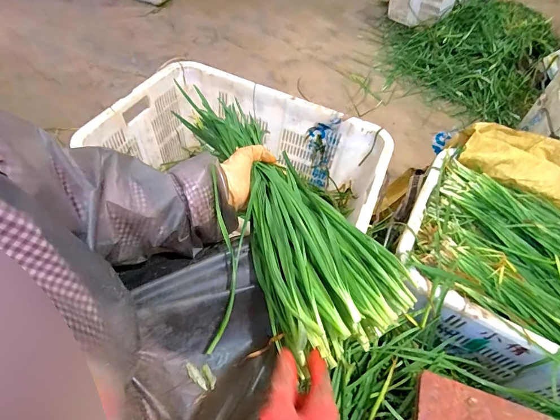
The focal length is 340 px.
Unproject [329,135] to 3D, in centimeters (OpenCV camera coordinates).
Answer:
(14.5, -21.8, 99.9)

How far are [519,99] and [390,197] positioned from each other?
3.955 feet

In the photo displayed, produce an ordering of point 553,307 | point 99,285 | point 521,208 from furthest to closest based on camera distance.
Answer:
1. point 521,208
2. point 553,307
3. point 99,285

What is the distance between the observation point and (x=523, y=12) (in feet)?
6.221

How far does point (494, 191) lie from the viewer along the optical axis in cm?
79.9

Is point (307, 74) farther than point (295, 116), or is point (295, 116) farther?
point (307, 74)

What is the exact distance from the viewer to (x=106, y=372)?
24.4 cm

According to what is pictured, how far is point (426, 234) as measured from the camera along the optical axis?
0.731 metres

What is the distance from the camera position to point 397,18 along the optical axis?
87.60 inches

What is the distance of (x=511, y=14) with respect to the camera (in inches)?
73.84

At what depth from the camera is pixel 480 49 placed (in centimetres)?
179.0

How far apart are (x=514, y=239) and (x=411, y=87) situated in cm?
124.9

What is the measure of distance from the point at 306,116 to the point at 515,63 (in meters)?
1.522

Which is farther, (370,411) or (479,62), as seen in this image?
(479,62)

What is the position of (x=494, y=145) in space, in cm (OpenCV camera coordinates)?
(58.3, -17.6, 92.7)

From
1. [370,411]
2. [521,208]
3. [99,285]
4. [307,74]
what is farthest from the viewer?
[307,74]

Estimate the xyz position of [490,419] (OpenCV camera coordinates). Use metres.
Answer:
(0.300, 0.298, 0.485)

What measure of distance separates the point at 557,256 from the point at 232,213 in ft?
2.353

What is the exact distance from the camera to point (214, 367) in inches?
16.90

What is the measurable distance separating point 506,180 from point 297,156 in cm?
58.1

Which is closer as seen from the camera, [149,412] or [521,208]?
[149,412]

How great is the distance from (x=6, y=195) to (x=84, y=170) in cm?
19.6

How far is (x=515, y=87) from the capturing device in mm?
1805
